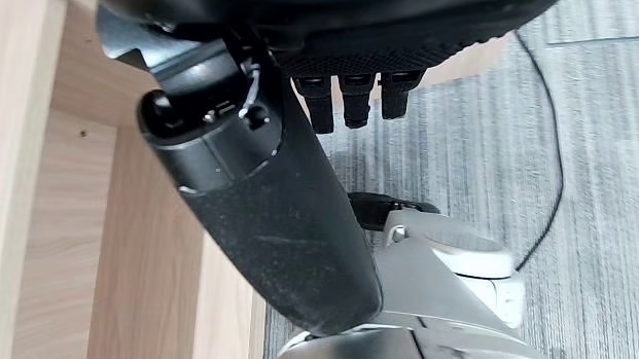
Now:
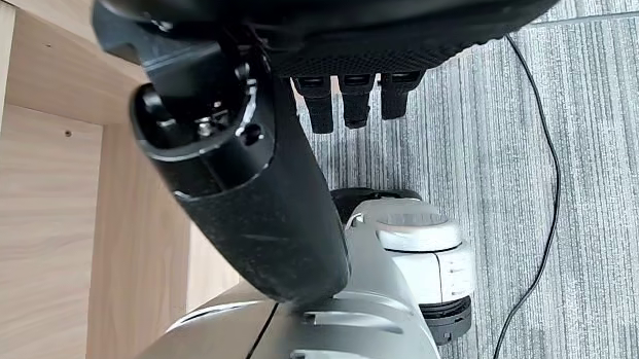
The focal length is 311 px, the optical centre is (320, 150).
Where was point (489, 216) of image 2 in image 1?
[509, 232]
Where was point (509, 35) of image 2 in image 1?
[528, 54]
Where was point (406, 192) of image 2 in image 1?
[427, 206]
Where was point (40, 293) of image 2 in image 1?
[43, 299]
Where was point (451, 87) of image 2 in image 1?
[470, 103]
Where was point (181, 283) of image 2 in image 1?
[191, 293]
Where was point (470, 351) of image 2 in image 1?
out of view
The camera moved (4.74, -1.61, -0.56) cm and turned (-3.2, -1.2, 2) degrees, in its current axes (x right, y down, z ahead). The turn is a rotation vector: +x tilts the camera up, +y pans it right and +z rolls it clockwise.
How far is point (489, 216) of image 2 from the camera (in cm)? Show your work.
Match in image 1: (509, 232)
Lens distortion: small
Without the rotation = (509, 232) rotated by (3.2, 1.2, -2) degrees = (518, 208)
Disparity in x = 518 − 489 = 29 px
Pixels from centre = 518 − 320 = 198 px
Depth = (focal length × move right − pixels from centre × move ahead) / disparity = (311 × 4.74 − 198 × (-0.56)) / 29 = (1474.14 − (-110.88)) / 29 = 1585.02 / 29 = 54.7 cm
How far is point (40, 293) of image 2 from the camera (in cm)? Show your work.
Match in image 1: (43, 299)
Lens distortion: small
Without the rotation = (43, 299) rotated by (3.2, 1.2, -2) degrees = (66, 285)
Disparity in x = 66 − 40 = 26 px
Pixels from centre = 66 − 320 = -254 px
Depth = (focal length × move right − pixels from centre × move ahead) / disparity = (311 × 4.74 − (-254) × (-0.56)) / 26 = (1474.14 − 142.24) / 26 = 1331.9 / 26 = 51.2 cm
